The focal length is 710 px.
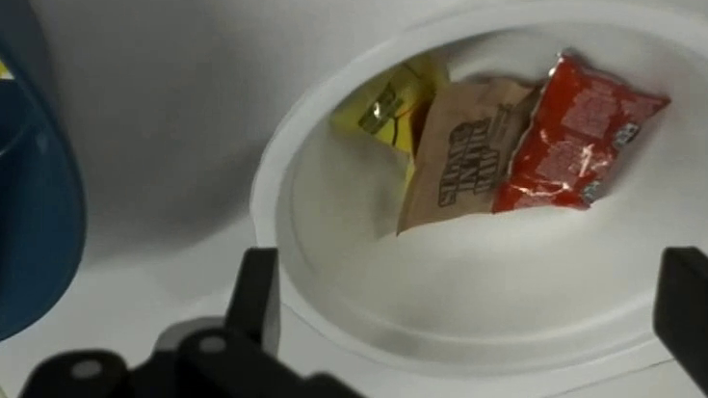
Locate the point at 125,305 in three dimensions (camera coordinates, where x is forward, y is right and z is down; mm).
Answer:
(323, -105, 48)

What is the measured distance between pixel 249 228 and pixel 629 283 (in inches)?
5.71

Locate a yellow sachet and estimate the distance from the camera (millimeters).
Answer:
(398, 95), 218 millimeters

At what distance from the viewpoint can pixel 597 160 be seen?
0.233 metres

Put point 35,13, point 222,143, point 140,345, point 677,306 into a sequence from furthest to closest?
point 140,345 → point 222,143 → point 35,13 → point 677,306

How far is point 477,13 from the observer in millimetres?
158

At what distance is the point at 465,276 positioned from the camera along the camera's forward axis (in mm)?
267

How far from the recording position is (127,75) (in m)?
0.231

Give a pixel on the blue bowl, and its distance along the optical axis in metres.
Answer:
[18, 255], 0.223 metres

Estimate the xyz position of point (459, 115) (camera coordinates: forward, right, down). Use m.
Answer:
(0.225, 0.034, -0.027)

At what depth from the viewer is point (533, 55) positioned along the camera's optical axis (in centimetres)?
22.3

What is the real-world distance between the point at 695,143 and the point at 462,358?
0.106 meters

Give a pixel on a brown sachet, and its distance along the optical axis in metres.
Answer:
(465, 155), 0.238 metres

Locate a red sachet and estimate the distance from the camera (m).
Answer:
(575, 136), 0.232 m

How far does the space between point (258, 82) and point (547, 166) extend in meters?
0.101

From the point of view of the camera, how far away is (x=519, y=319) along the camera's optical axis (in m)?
0.261

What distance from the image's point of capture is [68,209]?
7.48 inches

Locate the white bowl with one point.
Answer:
[517, 279]

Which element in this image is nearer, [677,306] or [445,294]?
[677,306]

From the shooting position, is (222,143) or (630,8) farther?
(222,143)

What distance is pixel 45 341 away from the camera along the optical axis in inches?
13.57

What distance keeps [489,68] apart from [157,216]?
0.142m
